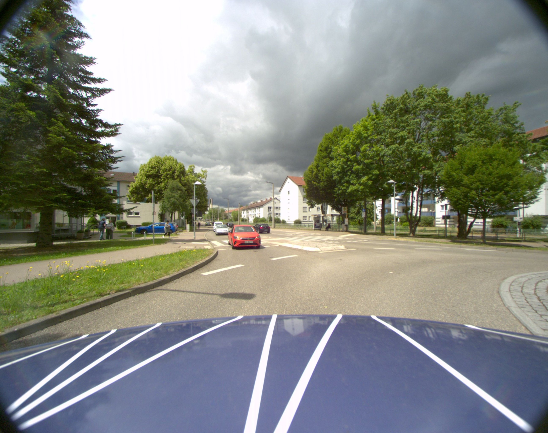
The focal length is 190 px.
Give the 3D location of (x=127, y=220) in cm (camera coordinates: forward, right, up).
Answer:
(3739, -2870, -31)

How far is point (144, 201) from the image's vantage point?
33801mm

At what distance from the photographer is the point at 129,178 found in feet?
125

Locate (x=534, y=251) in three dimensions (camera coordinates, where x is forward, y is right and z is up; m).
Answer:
(11.09, 14.97, -1.89)

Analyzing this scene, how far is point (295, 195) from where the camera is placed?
5688 centimetres

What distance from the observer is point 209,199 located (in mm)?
69184

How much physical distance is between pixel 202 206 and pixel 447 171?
50.2 metres

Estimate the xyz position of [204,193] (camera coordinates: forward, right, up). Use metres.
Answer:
(56.23, -20.75, 7.40)

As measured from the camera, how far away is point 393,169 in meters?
18.2

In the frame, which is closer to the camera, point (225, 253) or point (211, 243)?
point (225, 253)

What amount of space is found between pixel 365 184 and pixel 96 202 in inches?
831

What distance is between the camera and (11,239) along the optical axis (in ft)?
42.1

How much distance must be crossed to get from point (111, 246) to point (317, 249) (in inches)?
506

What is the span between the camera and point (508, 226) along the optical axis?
30428 millimetres

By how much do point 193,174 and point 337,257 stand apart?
169ft

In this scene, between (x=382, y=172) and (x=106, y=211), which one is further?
(x=382, y=172)

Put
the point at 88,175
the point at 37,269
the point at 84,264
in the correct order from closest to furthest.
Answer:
the point at 37,269 → the point at 84,264 → the point at 88,175

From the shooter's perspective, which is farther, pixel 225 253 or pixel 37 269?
pixel 225 253

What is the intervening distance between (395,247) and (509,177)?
7539 mm

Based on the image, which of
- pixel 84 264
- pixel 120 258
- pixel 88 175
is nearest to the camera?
pixel 84 264

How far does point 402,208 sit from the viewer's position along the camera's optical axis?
51.0 m

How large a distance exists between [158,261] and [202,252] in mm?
2483

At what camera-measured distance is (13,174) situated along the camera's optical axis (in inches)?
363
